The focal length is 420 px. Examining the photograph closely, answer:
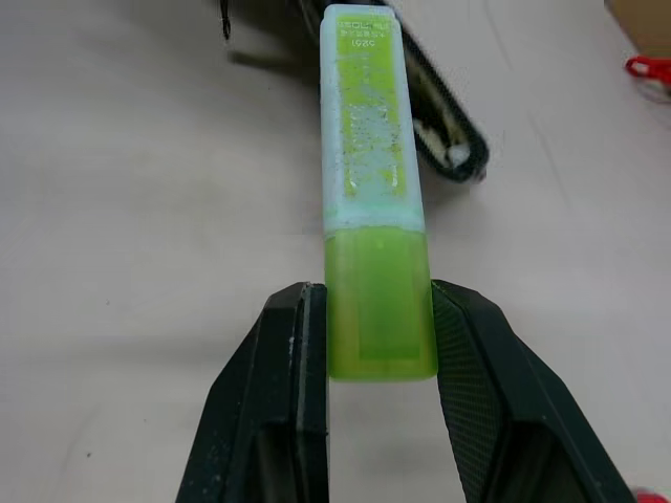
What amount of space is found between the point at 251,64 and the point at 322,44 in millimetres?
139

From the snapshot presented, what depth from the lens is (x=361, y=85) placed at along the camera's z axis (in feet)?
0.37

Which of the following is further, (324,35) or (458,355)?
(324,35)

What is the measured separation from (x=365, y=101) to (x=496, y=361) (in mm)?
75

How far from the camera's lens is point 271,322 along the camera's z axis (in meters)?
0.07

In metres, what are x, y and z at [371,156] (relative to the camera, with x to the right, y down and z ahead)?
(0.011, -0.024, 0.105)

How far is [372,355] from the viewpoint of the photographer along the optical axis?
0.08m

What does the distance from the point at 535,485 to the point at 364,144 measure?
0.08 meters

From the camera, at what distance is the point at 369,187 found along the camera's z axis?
101mm

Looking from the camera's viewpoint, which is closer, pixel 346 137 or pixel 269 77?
pixel 346 137

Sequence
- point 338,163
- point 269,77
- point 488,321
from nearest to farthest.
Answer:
point 488,321 → point 338,163 → point 269,77

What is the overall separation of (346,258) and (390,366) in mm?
25

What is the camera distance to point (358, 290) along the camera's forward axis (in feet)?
0.29

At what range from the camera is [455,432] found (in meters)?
0.08

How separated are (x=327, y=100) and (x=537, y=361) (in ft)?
0.27

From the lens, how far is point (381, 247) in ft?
0.31

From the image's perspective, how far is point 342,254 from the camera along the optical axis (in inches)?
3.73

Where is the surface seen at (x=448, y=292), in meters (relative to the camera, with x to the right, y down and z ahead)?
(0.025, 0.009, 0.088)

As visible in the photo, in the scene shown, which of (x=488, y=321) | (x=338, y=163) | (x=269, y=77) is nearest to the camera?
(x=488, y=321)

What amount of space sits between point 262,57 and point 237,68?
18mm

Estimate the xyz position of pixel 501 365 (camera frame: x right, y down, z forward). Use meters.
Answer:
(0.027, 0.018, 0.065)

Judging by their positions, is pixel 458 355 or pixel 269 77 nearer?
pixel 458 355

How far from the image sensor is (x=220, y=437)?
59 mm
